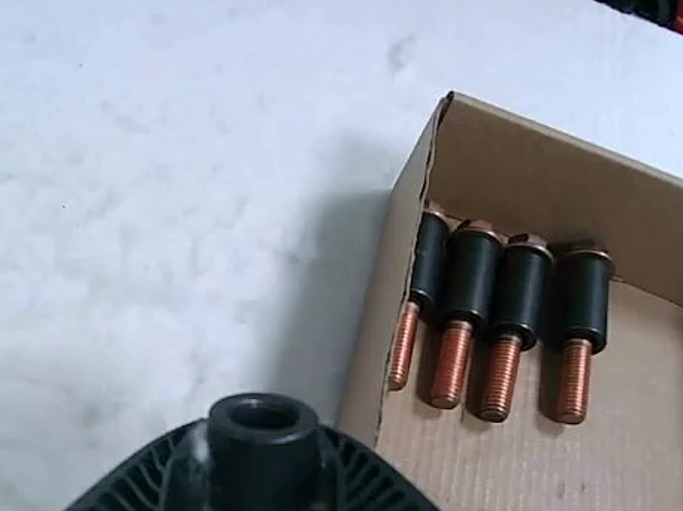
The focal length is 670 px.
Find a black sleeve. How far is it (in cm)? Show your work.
Location: (259, 505)
Opposite edges: (201, 502), (311, 509)
Size in pixels = √((311 − 201)² + (509 − 502)²) = 110 px
Actual size ≈ 2.1 cm
Depth = focal length × actual size ÷ size in pixels = 670 × 2.1 ÷ 110 = 12.8 cm
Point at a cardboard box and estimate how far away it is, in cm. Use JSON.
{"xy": [577, 175], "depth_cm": 23.4}
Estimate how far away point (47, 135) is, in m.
0.251
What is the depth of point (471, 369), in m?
0.238
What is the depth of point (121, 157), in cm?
25.2
